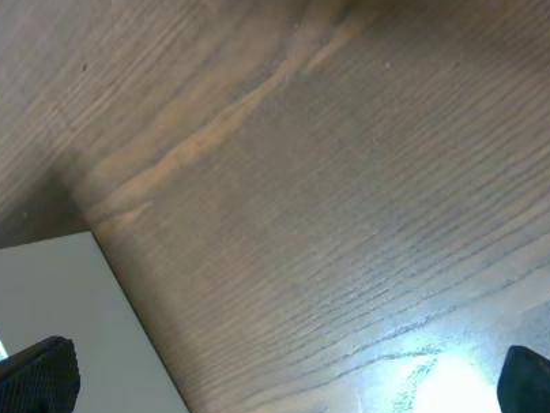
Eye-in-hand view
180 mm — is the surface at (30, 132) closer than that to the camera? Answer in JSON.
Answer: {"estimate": false}
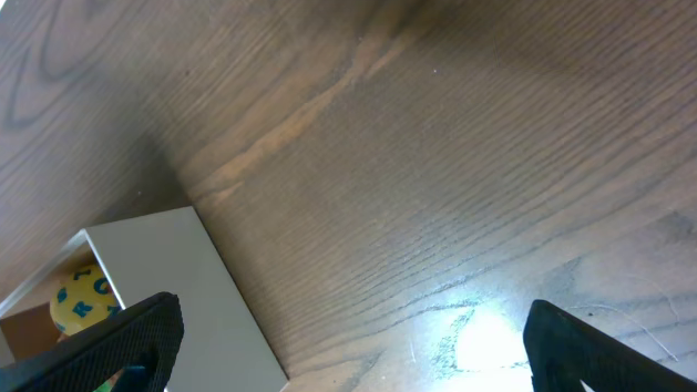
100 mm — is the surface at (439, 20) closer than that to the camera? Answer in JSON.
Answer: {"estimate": false}
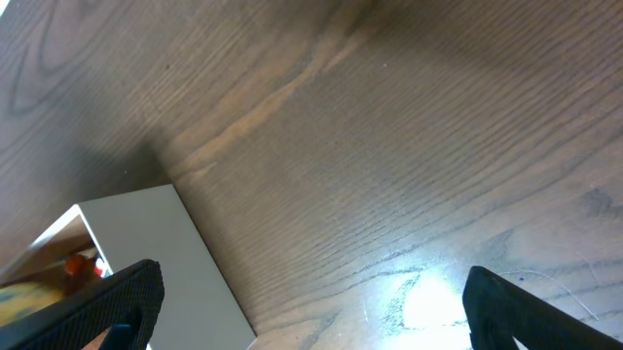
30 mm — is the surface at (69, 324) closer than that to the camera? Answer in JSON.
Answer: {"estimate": false}
